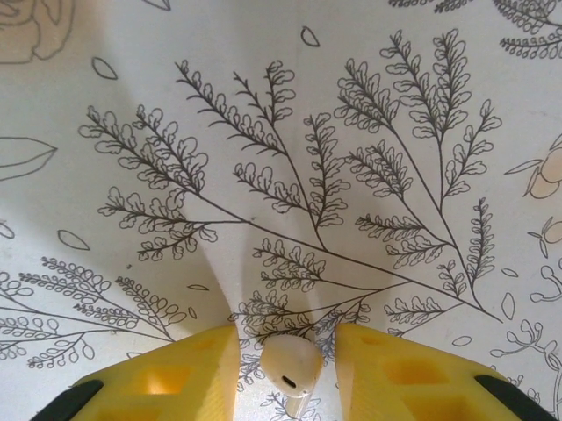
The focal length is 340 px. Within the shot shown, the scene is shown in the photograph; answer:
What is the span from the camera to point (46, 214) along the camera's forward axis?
0.071 m

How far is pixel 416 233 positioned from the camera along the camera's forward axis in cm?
8.6

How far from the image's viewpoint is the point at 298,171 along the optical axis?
0.075m

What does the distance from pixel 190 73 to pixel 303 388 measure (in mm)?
80

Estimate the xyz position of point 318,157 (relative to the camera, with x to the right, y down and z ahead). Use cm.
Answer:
(0.7, -1.1, 7.4)

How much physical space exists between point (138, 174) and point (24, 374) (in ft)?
0.211

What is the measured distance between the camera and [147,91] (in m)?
0.064

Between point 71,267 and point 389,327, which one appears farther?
point 389,327

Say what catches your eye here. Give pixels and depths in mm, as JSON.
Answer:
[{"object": "worktop", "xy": [395, 105], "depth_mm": 71}]

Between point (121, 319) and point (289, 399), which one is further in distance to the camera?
point (289, 399)

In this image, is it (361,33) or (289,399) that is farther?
(289,399)

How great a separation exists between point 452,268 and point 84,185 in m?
0.092

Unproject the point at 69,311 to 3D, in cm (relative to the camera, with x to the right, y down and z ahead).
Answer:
(-5.1, 2.4, 8.1)

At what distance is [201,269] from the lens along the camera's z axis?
8.2 cm

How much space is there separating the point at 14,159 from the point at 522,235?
120mm

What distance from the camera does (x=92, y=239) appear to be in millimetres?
75

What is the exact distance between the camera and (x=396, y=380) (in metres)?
0.073

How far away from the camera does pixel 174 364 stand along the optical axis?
0.233 feet
